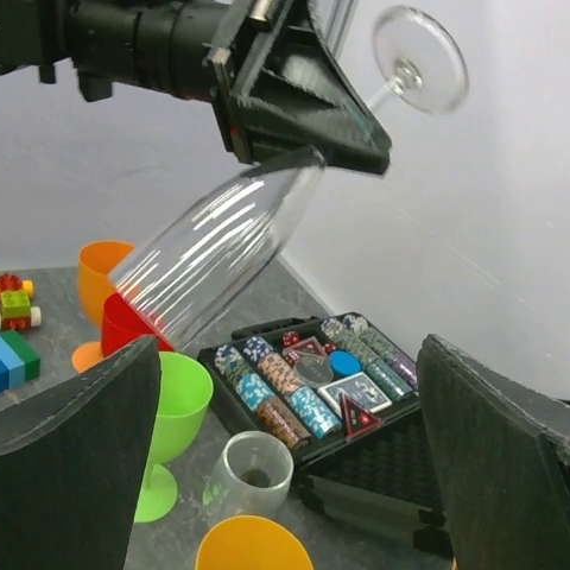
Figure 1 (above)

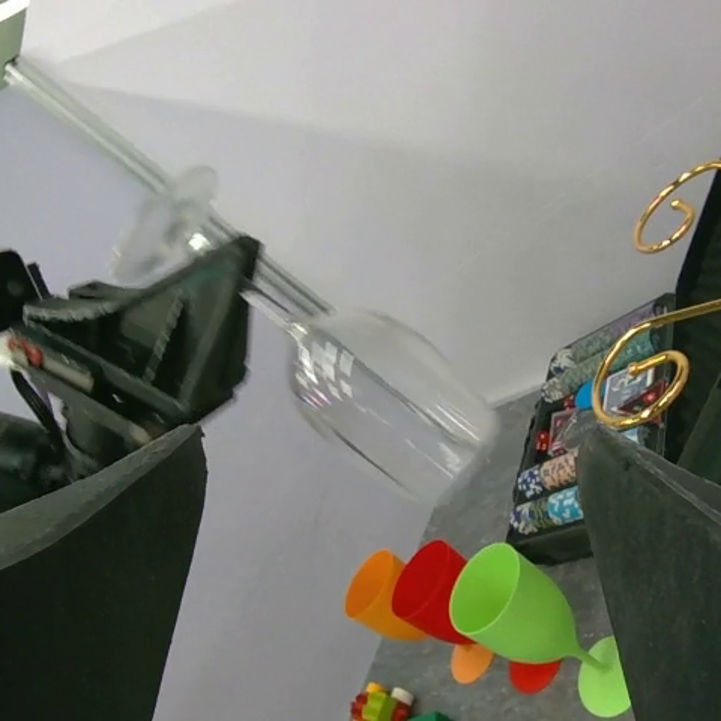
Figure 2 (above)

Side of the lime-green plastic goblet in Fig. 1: left.
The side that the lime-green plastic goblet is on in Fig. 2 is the right.
